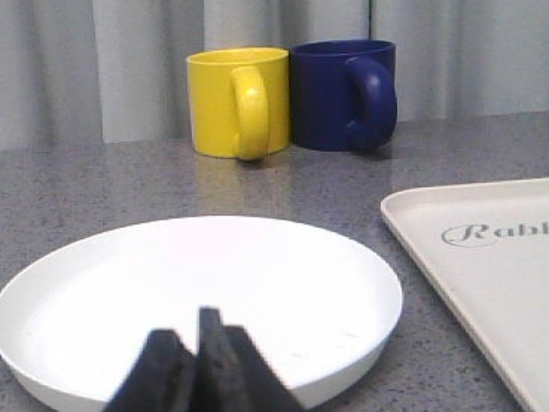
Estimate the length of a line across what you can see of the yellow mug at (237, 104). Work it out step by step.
Actual span ≈ 8.2 cm
Opposite edges: (190, 105), (287, 103)
Span in pixels = √((287 − 190)² + (105 − 103)²) = 97 px
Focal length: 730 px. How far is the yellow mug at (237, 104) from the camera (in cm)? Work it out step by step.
Depth = focal length × actual span ÷ span in pixels = 730 × 8.2 ÷ 97 = 61.7 cm
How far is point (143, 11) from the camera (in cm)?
67.1
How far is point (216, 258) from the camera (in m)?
0.41
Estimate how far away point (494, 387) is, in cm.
28.1
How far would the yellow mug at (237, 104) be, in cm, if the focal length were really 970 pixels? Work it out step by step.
Depth = focal length × actual span ÷ span in pixels = 970 × 8.2 ÷ 97 = 82.0 cm
